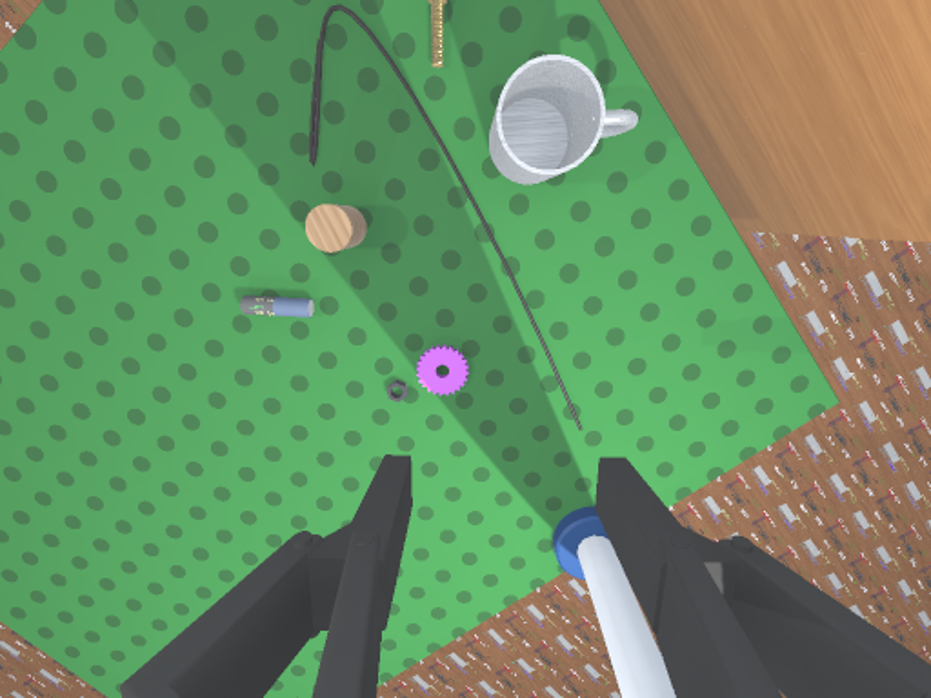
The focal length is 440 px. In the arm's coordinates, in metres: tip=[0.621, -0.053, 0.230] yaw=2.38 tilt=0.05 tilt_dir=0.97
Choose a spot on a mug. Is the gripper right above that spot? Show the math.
Mug: at (551, 119)
Going straight down, the gripper lands at: (478, 308)
Offset right in the image ≈ 0.061 m
Offset up in the image ≈ 0.173 m
Image right, in the arm's axes = (cos(yaw), sin(yaw)) = (cos(2.38), sin(2.38)) = (-0.724, 0.690)
Image up, in the arm's axes = (-sin(yaw), cos(yaw)) = (-0.690, -0.724)
Move = offset right · image right + offset up · image up = 0.061 · (-0.724, 0.690) + 0.173 · (-0.690, -0.724) = (-0.164, -0.083) m
Goal = tip + move = (0.621, -0.053) + (-0.164, -0.083) = (0.457, -0.136) m
Distance to move = √((-0.164)² + (-0.083)²) = 0.184 m
Lined up (within 0.02 m)? 0.184 ≥ 0.02, so no
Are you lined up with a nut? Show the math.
Nut: at (397, 397)
Going straight down, the gripper lands at: (478, 308)
Offset right in the image ≈ -0.084 m
Offset up in the image ≈ -0.094 m
Image right, in the arm's axes = (cos(yaw), sin(yaw)) = (cos(2.38), sin(2.38)) = (-0.724, 0.690)
Image up, in the arm's axes = (-sin(yaw), cos(yaw)) = (-0.690, -0.724)
Move = offset right · image right + offset up · image up = -0.084 · (-0.724, 0.690) + (-0.094) · (-0.690, -0.724) = (0.126, 0.010) m
Goal = tip + move = (0.621, -0.053) + (0.126, 0.010) = (0.747, -0.043) m
Distance to move = √(0.126² + 0.010²) = 0.126 m
Lined up (within 0.02 m)? 0.126 ≥ 0.02, so no
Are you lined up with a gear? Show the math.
Gear: at (442, 358)
Going straight down, the gripper lands at: (478, 308)
Offset right in the image ≈ -0.037 m
Offset up in the image ≈ -0.051 m
Image right, in the arm's axes = (cos(yaw), sin(yaw)) = (cos(2.38), sin(2.38)) = (-0.724, 0.690)
Image up, in the arm's axes = (-sin(yaw), cos(yaw)) = (-0.690, -0.724)
Move = offset right · image right + offset up · image up = -0.037 · (-0.724, 0.690) + (-0.051) · (-0.690, -0.724) = (0.062, 0.011) m
Goal = tip + move = (0.621, -0.053) + (0.062, 0.011) = (0.683, -0.042) m
Distance to move = √(0.062² + 0.011²) = 0.063 m
Lined up (within 0.02 m)? 0.063 ≥ 0.02, so no
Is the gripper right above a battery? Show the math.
Battery: at (277, 306)
Going straight down, the gripper lands at: (478, 308)
Offset right in the image ≈ -0.195 m
Offset up in the image ≈ 0.005 m
Image right, in the arm's axes = (cos(yaw), sin(yaw)) = (cos(2.38), sin(2.38)) = (-0.724, 0.690)
Image up, in the arm's axes = (-sin(yaw), cos(yaw)) = (-0.690, -0.724)
Move = offset right · image right + offset up · image up = -0.195 · (-0.724, 0.690) + 0.005 · (-0.690, -0.724) = (0.138, -0.138) m
Goal = tip + move = (0.621, -0.053) + (0.138, -0.138) = (0.759, -0.191) m
Distance to move = √(0.138² + (-0.138)²) = 0.195 m
Lined up (within 0.02 m)? 0.195 ≥ 0.02, so no
